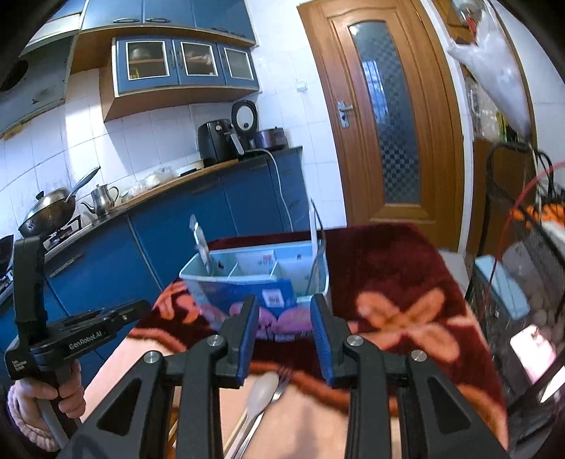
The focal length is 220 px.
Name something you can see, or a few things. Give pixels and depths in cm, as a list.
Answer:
- spoon (261, 390): 19.5 cm
- blanket (395, 268): 33.7 cm

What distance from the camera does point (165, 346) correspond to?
28.3 cm

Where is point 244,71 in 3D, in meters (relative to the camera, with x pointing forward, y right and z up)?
(1.174, -0.282, 1.257)

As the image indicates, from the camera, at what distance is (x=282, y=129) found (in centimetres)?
136.2

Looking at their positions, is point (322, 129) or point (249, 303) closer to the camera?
point (249, 303)

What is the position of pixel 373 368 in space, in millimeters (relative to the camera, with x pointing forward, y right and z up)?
(61, 31, -42)

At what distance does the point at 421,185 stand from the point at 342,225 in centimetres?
67.5

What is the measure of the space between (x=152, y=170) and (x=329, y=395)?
1370 millimetres

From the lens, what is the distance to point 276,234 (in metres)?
0.577

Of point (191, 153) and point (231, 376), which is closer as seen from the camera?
point (231, 376)

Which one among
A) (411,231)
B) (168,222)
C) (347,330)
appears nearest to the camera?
(347,330)

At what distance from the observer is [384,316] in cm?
27.6

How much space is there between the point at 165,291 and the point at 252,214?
0.768m

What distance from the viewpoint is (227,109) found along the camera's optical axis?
1459 millimetres

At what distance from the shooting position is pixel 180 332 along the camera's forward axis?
31.1cm

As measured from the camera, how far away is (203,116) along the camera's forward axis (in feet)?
4.276

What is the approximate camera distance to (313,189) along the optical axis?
5.196ft

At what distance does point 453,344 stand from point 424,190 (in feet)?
4.168
